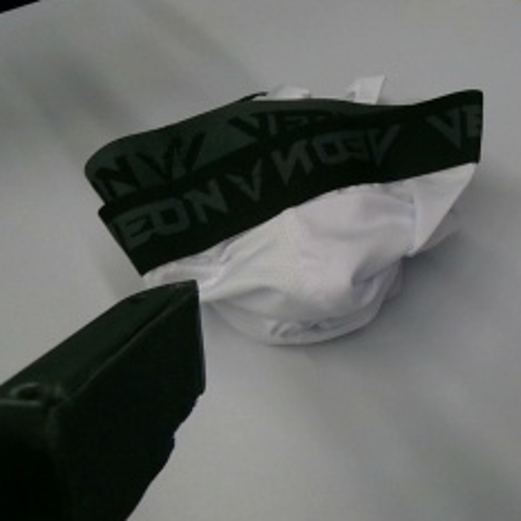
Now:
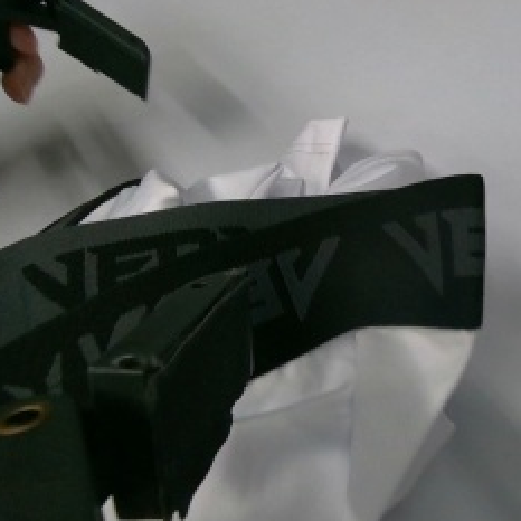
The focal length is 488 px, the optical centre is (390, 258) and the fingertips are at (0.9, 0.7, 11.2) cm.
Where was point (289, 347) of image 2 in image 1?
[372, 177]
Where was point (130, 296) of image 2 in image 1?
[296, 135]
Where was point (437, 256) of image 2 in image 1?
[458, 129]
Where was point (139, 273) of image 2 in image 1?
[298, 126]
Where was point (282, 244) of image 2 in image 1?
[369, 124]
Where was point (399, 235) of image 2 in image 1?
[435, 122]
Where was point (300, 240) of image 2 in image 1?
[379, 123]
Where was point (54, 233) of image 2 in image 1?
[247, 102]
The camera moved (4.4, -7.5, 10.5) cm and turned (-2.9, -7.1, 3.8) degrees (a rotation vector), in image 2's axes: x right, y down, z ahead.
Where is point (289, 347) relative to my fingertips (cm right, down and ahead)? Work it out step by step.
Match in image 1: (372, 177)
Lens distortion: small
Corrected for the turn = (372, 177) rotated by (2.9, 7.1, -3.8) degrees = (426, 151)
Parallax in y = 151 - 347 = -196 px
Pixels from centre = 151 - 258 = -107 px
Depth = (focal length * move down - pixels from centre * move ahead) / parallax = (488 * (-7.5) - (-107) * 10.5) / (-196) = (-3660 - (-1123.5)) / (-196) = -2536.5 / (-196) = 12.9 cm
Right of the camera = (x - centre x) * depth / focal length = (289 - 390) * 12.9 / 488 = -2.7 cm
Down from the camera = (y - centre y) * depth / focal length = (347 - 258) * 12.9 / 488 = 2.4 cm
Offset = (right, down, depth) - fingertips = (-2.7, 2.4, 12.9) - (0.9, 0.7, 11.2) = (-3.6, 1.7, 1.7) cm
Between the fingers? no
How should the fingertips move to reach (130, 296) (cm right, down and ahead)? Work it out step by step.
Match in image 1: (296, 135)
Lens distortion: small
Corrected for the turn = (296, 135) rotated by (2.9, 7.1, -3.8) degrees = (348, 115)
Parallax in x = 348 - 130 = 218 px
Pixels from centre = 348 - 390 = -42 px
Depth = (focal length * move right - pixels from centre * move ahead) / parallax = (488 * 4.4 - (-42) * 10.5) / 218 = (2147.2 - (-441)) / 218 = 2588.2 / 218 = 11.9 cm
Right of the camera = (x - centre x) * depth / focal length = (130 - 390) * 11.9 / 488 = -6.3 cm
Down from the camera = (y - centre y) * depth / focal length = (296 - 258) * 11.9 / 488 = 0.9 cm
Offset = (right, down, depth) - fingertips = (-6.3, 0.9, 11.9) - (0.9, 0.7, 11.2) = (-7.2, 0.2, 0.7) cm
Between the fingers? no
